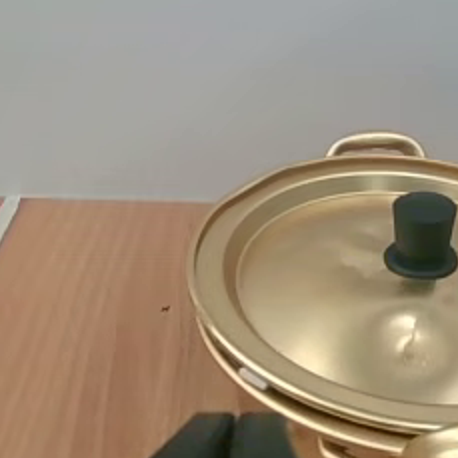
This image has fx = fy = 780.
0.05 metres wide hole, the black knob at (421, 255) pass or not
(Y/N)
Y.
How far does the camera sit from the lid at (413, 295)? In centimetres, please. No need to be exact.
28
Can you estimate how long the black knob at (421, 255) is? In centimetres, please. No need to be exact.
3
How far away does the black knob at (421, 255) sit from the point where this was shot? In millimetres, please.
282
